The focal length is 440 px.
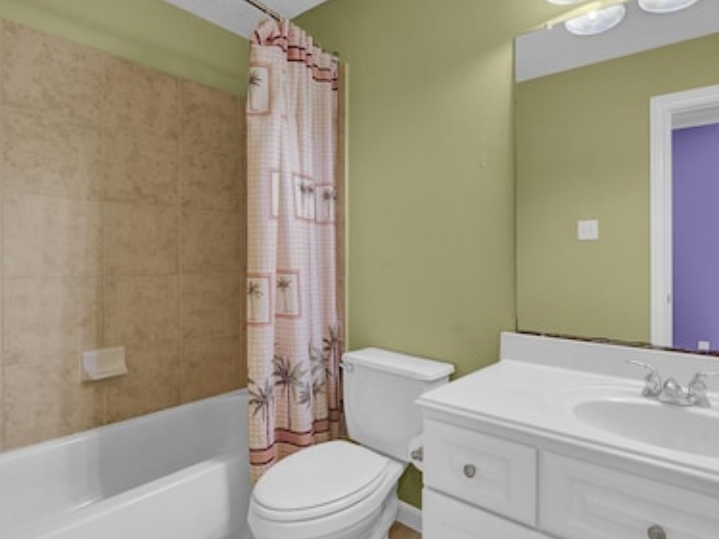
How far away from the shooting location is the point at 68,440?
190 centimetres

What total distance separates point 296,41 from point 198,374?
1617mm

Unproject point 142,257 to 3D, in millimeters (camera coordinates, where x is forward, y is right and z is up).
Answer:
(2110, -935, 58)

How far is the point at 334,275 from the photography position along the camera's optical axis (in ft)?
6.84

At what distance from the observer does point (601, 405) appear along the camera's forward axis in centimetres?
111

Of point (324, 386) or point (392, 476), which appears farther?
point (324, 386)

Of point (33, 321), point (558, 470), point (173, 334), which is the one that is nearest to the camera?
point (558, 470)

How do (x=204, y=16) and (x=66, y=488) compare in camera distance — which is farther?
(x=204, y=16)

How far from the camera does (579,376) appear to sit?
128cm

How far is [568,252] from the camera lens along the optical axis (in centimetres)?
135

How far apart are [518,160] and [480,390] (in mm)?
806

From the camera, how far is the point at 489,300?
5.24 ft

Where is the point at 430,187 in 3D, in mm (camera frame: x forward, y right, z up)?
(1771, 313, 344)

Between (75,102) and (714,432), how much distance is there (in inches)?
96.1

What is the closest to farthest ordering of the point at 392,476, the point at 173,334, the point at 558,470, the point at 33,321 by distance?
the point at 558,470 < the point at 392,476 < the point at 33,321 < the point at 173,334

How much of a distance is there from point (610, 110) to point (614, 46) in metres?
0.19

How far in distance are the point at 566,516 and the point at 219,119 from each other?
7.35 ft

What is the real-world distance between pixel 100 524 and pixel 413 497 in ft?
3.76

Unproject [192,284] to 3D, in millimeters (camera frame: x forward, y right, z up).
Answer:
(2265, -776, -68)

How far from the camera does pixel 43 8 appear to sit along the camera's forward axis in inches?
72.1

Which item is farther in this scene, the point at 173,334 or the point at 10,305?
the point at 173,334

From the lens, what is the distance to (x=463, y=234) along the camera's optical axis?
65.9 inches

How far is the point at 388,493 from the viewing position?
156 cm
